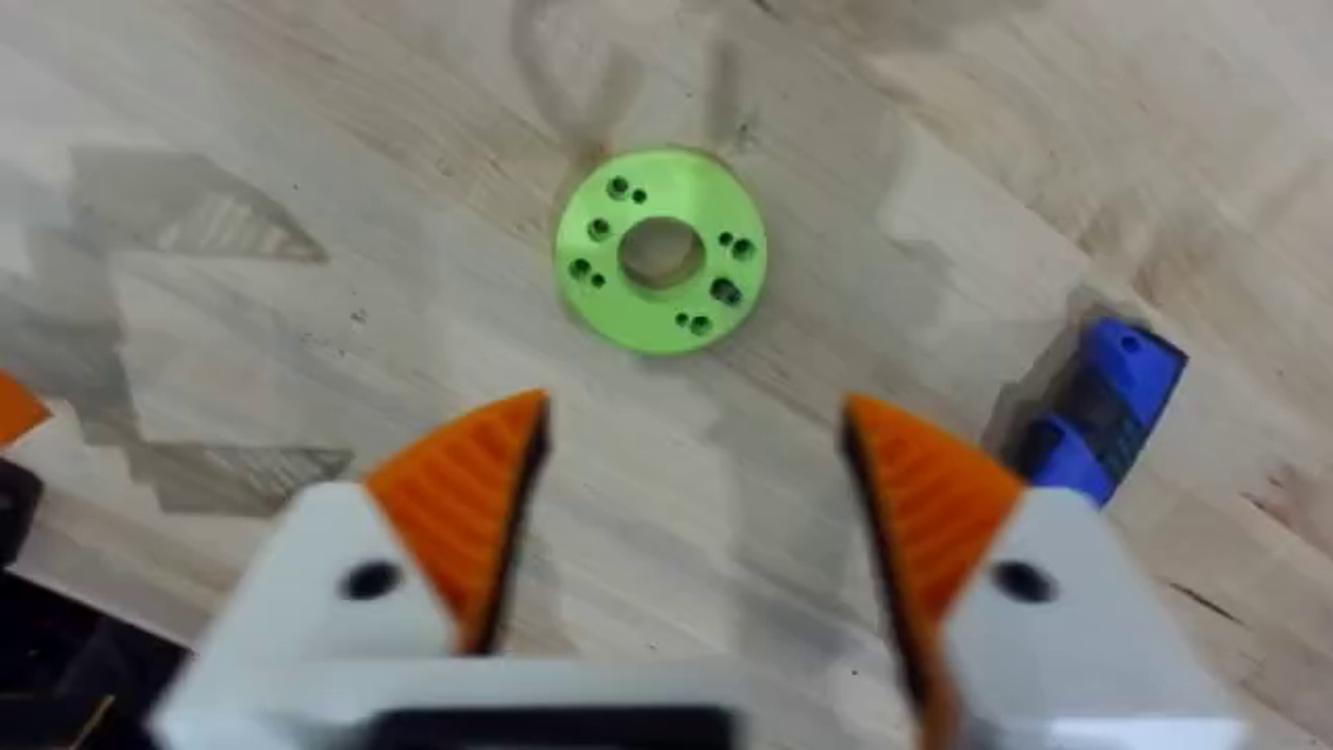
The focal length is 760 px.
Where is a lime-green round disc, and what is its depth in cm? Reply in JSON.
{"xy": [669, 184], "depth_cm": 31.0}
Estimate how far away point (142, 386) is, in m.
0.36
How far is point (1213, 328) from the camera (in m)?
0.37
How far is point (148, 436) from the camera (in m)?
0.38
